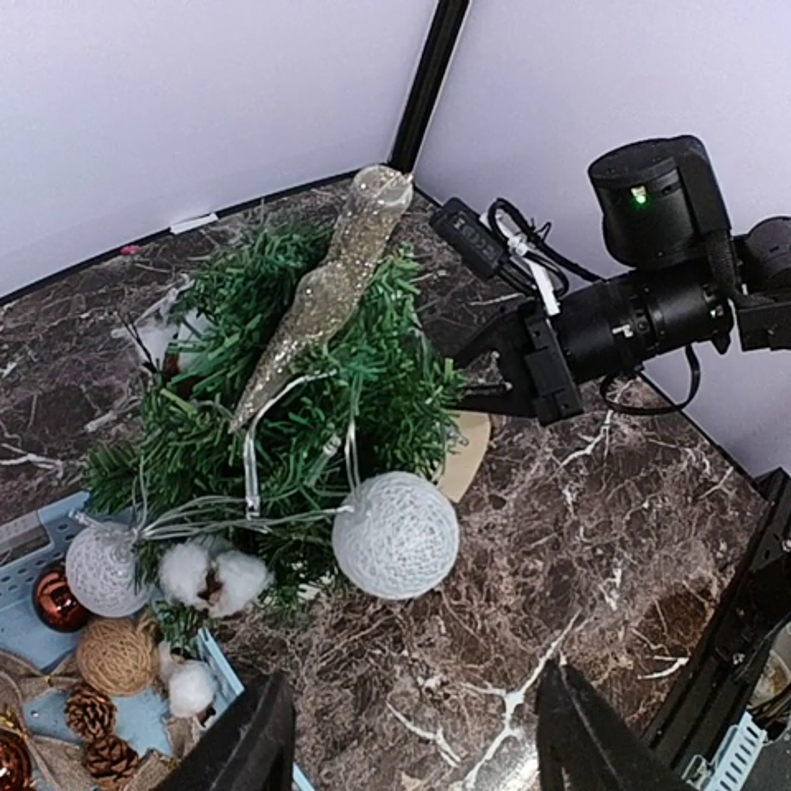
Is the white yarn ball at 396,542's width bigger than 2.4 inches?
No

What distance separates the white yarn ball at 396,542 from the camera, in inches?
Roughly 7.9 inches

